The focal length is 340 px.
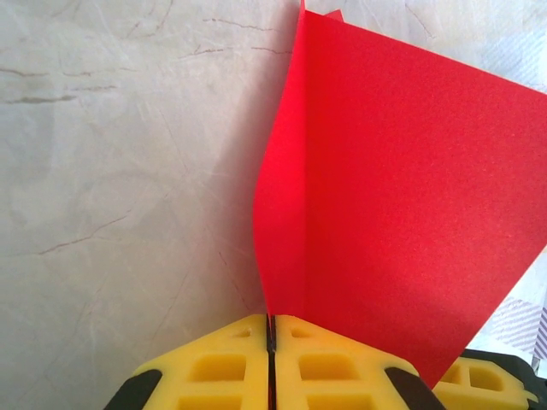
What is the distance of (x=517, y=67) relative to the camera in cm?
22.9

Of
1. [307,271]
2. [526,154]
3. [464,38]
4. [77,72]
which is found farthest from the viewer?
[464,38]

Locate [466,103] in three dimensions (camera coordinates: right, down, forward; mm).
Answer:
(50, -26, 83)

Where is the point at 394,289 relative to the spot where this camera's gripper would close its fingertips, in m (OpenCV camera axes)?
(0.037, -0.010, 0.007)

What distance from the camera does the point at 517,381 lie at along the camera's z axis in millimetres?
121

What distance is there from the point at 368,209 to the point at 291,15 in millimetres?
59

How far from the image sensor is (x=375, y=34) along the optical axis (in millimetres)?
86

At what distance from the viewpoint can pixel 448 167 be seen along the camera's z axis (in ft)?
0.289

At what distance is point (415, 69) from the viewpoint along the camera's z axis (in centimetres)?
8.5

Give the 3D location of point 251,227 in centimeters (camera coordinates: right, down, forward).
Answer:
(-0.5, 0.6, 9.6)

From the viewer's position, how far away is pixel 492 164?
85mm

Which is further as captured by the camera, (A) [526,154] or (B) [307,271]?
(B) [307,271]

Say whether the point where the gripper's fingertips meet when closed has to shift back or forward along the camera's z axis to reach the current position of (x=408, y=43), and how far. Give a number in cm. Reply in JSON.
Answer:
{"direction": "forward", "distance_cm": 4.1}

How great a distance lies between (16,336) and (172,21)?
70 mm

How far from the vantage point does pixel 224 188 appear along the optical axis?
0.288ft

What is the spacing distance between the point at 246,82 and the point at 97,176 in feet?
0.142

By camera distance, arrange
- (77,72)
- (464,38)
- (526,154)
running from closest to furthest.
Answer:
(77,72)
(526,154)
(464,38)

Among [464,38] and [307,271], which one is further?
[464,38]

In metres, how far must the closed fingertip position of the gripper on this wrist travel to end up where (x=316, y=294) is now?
0.022

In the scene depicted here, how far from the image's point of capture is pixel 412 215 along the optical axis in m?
0.094

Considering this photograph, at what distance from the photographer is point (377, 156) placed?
0.304ft

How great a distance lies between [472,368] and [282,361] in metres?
0.103

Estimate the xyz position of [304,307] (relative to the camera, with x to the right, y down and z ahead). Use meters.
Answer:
(0.012, 0.034, 0.110)

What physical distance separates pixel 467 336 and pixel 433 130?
0.199 ft

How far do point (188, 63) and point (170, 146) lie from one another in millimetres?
19

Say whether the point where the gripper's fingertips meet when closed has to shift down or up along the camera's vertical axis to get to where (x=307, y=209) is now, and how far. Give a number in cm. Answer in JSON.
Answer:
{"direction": "up", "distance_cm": 3.4}
